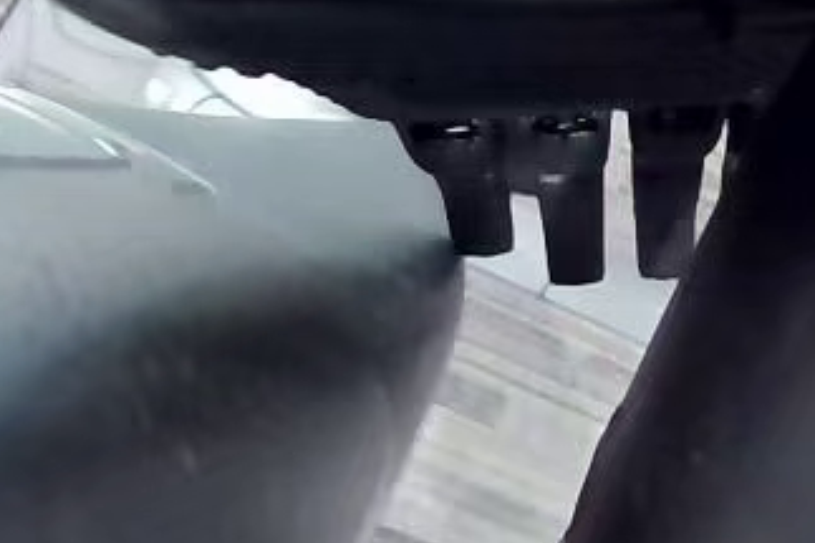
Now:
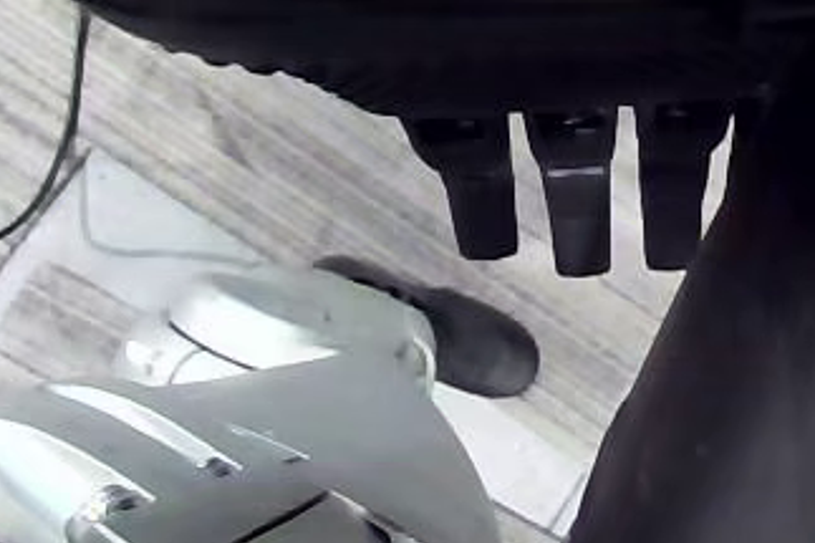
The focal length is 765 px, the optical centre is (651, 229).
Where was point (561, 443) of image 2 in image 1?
hidden
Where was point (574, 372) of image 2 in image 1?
hidden
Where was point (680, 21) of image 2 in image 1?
on the gripper
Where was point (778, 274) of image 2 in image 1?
on the gripper
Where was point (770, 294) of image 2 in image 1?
on the gripper
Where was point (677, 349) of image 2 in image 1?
on the gripper
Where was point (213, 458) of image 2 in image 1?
out of view
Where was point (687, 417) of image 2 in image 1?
on the gripper
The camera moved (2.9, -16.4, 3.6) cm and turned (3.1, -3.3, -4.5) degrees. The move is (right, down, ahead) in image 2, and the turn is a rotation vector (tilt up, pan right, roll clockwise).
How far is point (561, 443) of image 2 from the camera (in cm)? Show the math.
Match in image 1: hidden, so can't triangulate
Estimated depth ≈ 65.0 cm
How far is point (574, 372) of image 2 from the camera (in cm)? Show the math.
Match in image 1: hidden, so can't triangulate
Estimated depth ≈ 65.2 cm
